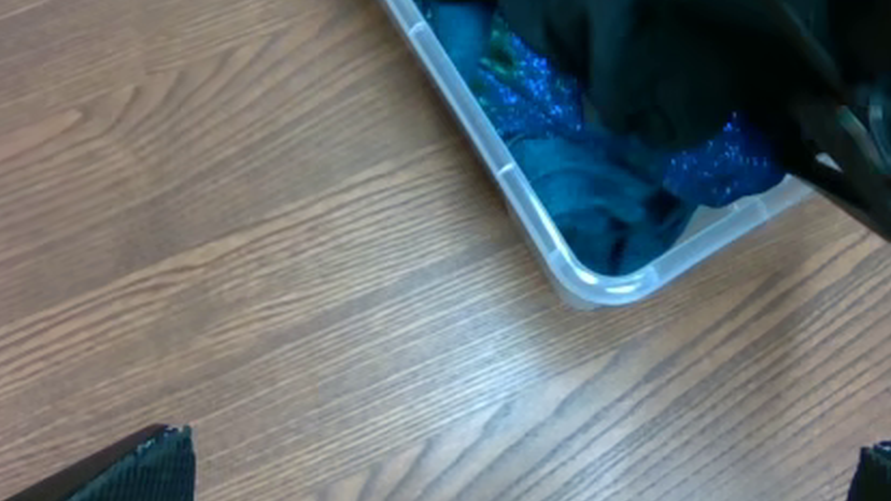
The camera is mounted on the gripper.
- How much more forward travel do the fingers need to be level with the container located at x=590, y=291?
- 169 millimetres
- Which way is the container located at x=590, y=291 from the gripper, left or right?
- right
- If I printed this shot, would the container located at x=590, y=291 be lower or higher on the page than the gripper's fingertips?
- higher
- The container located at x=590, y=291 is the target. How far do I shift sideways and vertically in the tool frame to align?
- right: 26 millimetres; down: 78 millimetres
